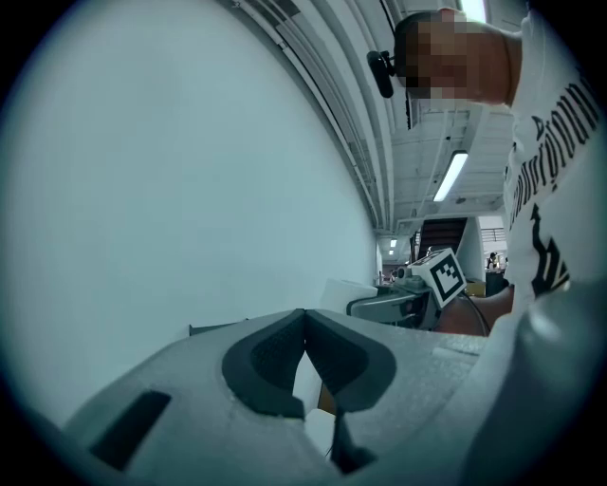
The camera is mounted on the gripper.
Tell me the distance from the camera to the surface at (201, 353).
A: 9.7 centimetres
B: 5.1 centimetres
B
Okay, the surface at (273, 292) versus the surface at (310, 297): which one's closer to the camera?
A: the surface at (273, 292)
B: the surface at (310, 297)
A
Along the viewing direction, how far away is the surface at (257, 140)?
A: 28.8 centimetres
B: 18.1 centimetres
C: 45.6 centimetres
C
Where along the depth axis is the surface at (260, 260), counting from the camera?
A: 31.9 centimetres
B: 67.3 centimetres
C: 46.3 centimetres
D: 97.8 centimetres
C
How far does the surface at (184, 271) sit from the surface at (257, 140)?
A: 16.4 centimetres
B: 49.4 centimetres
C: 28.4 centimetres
B
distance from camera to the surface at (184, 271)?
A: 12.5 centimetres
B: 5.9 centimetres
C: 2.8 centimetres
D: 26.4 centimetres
D
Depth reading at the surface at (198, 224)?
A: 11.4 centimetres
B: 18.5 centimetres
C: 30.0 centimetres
C
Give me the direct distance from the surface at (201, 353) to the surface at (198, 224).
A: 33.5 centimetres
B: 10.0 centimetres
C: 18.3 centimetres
A
